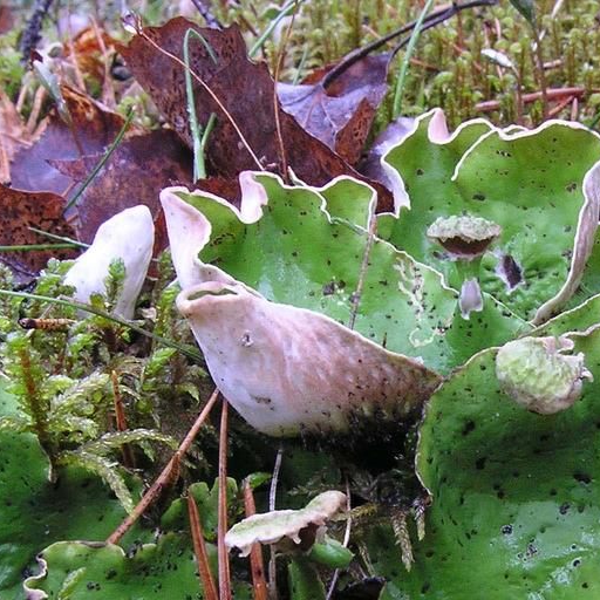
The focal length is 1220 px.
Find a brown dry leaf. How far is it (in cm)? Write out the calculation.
Location: (239, 102)
Endpoints: (136, 35), (388, 205)
Span in pixels = sqrt((388 - 136)^2 + (205 - 35)^2) = 304 px
True span: about 4.7 cm
Distance = focal length * true span / span in pixels = 1220 * 4.7 / 304 = 18.9 cm
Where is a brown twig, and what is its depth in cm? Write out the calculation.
Location: (165, 471)
Endpoints: (115, 543), (219, 391)
Span in pixels = sqrt((219 - 115)^2 + (543 - 391)^2) = 184 px
True span: about 2.1 cm
Distance = focal length * true span / span in pixels = 1220 * 2.1 / 184 = 13.9 cm
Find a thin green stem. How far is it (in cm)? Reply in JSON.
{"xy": [100, 313], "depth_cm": 14.5}
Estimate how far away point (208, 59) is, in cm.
19.2
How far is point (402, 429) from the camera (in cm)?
13.3
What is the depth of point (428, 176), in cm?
16.1
